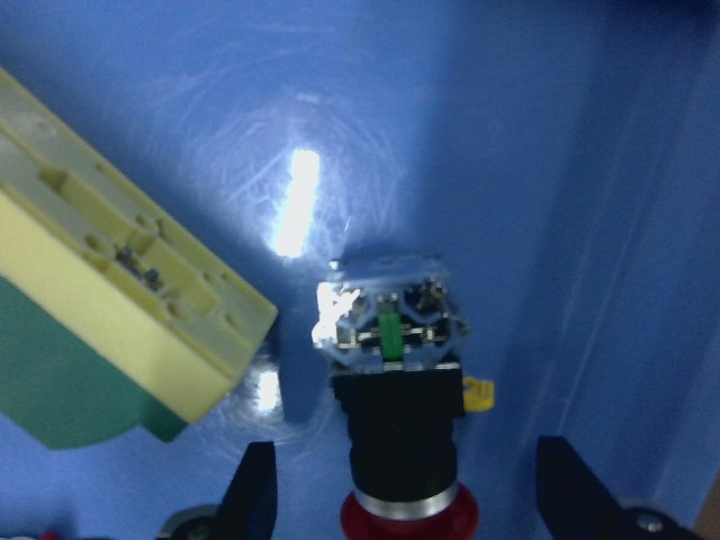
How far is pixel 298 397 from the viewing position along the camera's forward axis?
16.2 centimetres

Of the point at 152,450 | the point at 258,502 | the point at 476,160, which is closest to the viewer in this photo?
the point at 258,502

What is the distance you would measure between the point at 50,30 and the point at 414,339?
12.2 centimetres

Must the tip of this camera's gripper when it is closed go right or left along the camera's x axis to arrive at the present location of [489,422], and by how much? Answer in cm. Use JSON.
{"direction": "right", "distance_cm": 2.7}

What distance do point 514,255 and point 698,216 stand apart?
4.8 cm

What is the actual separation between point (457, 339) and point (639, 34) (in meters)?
0.09

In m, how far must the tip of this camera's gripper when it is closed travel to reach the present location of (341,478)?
0.02

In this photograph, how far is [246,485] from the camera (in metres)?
0.12

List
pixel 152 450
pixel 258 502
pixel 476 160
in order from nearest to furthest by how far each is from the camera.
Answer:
pixel 258 502
pixel 476 160
pixel 152 450

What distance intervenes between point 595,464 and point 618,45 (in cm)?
11.7

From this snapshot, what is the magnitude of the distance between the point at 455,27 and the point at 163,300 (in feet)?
0.32

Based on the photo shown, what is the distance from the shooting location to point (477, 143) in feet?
0.45

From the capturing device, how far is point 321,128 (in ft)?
0.46

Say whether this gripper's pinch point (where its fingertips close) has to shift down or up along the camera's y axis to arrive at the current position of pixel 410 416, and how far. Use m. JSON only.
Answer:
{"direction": "up", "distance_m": 0.021}

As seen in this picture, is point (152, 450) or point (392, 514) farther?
point (152, 450)

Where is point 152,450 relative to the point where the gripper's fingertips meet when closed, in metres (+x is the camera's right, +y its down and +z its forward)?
(-0.080, 0.000, 0.008)

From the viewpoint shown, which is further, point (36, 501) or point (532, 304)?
point (36, 501)

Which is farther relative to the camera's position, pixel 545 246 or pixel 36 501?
pixel 36 501

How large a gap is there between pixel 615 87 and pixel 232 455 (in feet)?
0.51

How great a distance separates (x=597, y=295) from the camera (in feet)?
0.48

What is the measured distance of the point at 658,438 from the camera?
0.483 feet

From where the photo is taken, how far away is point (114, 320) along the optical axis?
4.16 inches

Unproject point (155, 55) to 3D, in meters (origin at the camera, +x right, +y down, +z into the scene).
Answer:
(-0.054, -0.056, 0.135)

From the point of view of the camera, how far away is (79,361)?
110mm

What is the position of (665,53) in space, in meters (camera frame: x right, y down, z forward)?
(0.076, -0.055, 0.130)

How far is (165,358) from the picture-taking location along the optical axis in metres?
0.11

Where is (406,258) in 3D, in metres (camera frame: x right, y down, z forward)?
(0.012, -0.004, 0.145)
